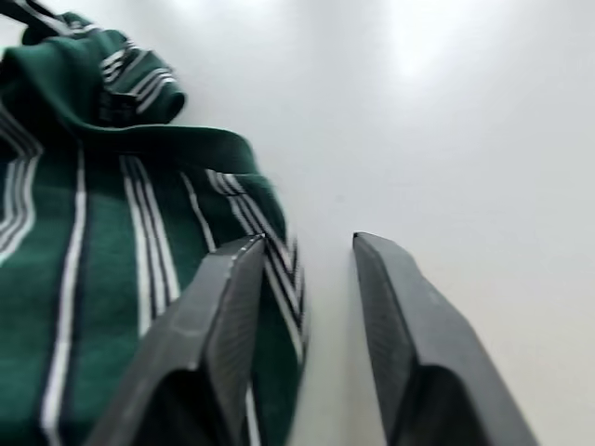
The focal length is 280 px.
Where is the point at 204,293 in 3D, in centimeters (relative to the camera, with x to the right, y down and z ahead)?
(-2.2, 1.3, 6.4)

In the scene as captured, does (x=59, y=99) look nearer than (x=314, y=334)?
No

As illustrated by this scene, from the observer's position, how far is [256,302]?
8.2 cm

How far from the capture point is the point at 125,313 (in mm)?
87

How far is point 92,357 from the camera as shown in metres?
0.08

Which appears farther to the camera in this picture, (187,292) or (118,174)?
(118,174)

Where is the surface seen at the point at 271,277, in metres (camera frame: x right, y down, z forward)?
(-0.010, 0.014, 0.099)

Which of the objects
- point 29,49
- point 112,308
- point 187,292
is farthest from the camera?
point 29,49

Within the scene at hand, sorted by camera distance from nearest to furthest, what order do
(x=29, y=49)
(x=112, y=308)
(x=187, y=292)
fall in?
1. (x=187, y=292)
2. (x=112, y=308)
3. (x=29, y=49)

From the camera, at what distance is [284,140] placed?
13.5 centimetres

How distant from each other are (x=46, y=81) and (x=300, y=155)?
0.387 feet

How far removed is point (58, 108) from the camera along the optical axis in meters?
0.12

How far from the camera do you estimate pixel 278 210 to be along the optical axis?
0.11 metres

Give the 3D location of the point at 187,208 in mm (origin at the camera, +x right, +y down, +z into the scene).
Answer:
(-47, -12, 117)

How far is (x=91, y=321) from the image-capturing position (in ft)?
0.27

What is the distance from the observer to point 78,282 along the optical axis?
0.09 m

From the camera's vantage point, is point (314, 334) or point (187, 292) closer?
point (187, 292)

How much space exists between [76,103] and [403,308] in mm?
168

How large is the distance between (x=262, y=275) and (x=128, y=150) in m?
0.09

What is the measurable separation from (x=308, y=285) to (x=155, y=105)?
0.12 metres

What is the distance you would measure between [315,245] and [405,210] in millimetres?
38

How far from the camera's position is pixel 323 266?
3.98 inches

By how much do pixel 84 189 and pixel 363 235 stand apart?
11.9cm
